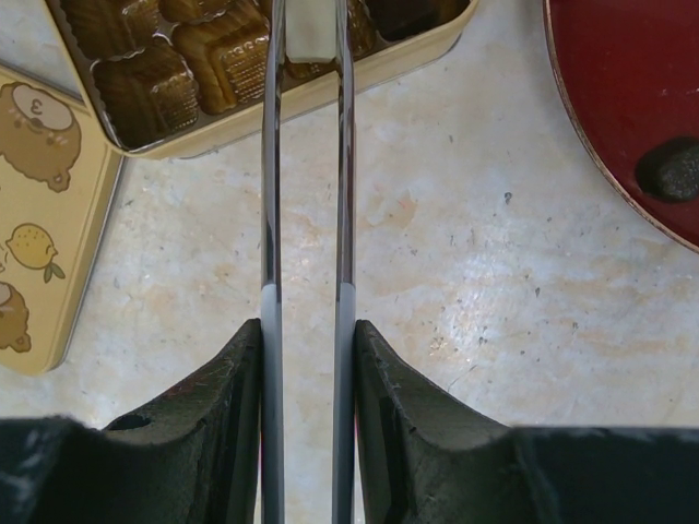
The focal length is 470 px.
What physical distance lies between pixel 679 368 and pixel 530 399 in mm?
83

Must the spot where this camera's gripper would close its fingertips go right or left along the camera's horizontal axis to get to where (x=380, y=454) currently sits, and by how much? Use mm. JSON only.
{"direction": "right", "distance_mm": 17}

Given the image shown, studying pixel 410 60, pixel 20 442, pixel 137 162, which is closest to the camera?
pixel 20 442

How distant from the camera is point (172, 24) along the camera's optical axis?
0.217 meters

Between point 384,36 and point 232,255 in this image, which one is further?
point 232,255

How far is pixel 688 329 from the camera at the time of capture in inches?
10.61

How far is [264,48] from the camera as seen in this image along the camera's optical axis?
221 mm

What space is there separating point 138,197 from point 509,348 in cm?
23.9

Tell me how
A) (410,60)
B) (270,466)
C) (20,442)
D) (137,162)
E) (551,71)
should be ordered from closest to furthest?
(20,442), (270,466), (410,60), (551,71), (137,162)

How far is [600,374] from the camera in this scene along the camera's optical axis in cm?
27.9

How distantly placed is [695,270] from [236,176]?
0.259 metres

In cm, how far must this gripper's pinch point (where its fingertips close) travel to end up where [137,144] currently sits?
13.3

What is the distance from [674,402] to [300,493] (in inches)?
9.23

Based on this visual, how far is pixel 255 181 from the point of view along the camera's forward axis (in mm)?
272

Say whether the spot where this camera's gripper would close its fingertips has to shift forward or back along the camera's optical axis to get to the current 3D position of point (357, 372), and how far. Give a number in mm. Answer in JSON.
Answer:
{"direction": "back", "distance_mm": 27}

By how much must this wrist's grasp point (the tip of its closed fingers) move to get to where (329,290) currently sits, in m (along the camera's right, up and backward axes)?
(-0.001, 0.004, -0.134)

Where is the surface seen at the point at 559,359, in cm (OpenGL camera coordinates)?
(12.2, -5.7, -27.9)

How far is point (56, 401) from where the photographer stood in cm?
31.4

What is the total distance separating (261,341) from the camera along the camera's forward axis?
0.407 feet

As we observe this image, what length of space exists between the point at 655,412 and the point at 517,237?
133 millimetres

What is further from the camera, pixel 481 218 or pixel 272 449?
pixel 481 218

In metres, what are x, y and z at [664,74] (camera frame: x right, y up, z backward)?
(0.156, 0.093, -0.241)

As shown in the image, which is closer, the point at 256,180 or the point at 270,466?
the point at 270,466

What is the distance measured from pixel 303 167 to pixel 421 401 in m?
0.203

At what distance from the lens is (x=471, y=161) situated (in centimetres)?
26.1

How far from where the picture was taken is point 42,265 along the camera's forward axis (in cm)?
28.0

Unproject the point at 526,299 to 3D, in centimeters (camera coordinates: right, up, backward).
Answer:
(10.1, -2.2, -27.4)
